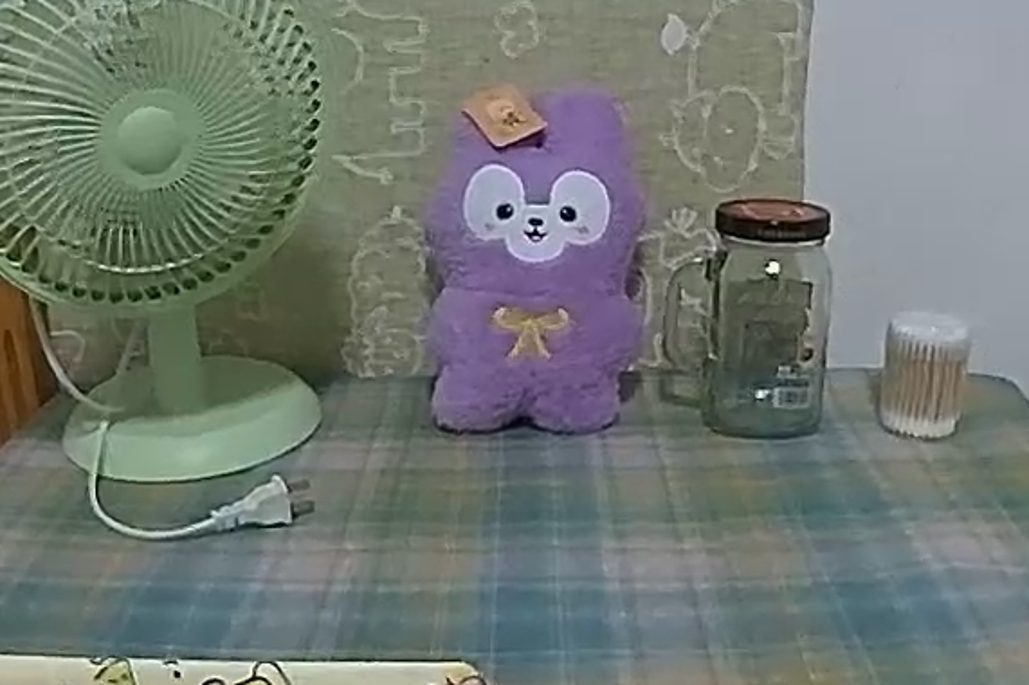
Q: If this shot were displayed unmirrored, unlike a selfie preview, is the green desk fan on the left or right of the purple plush toy?
A: left
Q: With pixel x increasing to the right, is the green desk fan's x-coordinate minus the image centre's x negative or positive?
A: negative
